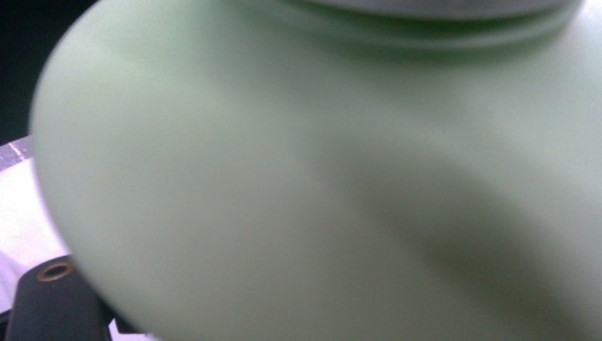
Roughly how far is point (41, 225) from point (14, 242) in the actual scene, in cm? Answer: about 2.4 centimeters
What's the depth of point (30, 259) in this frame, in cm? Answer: about 28.2 centimeters
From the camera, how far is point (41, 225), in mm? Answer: about 305 millimeters
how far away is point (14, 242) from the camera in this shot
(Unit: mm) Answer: about 291 millimeters
